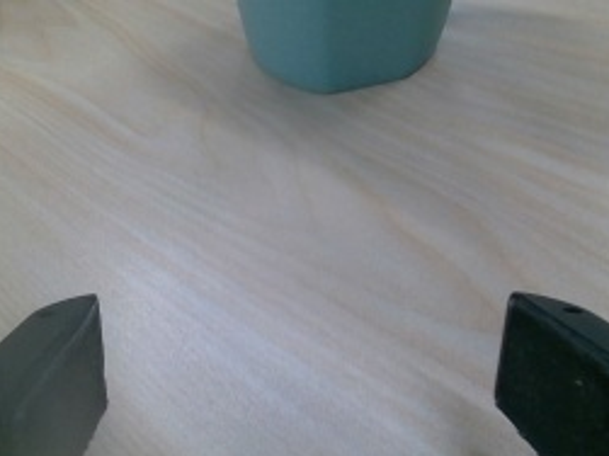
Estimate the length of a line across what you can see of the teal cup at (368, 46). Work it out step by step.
Actual size ≈ 6.3 cm
Edge pixels: (251, 46), (435, 46)
Apparent size = 435 - 251 = 184 px
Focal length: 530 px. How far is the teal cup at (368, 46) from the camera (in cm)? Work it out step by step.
Distance from the camera = focal length * actual size / apparent size = 530 * 6.3 / 184 = 18.1 cm
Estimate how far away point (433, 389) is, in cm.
12.5
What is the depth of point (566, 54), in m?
0.181
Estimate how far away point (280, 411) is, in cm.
12.6
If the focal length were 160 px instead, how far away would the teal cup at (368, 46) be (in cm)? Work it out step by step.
Distance from the camera = focal length * actual size / apparent size = 160 * 6.3 / 184 = 5.5 cm
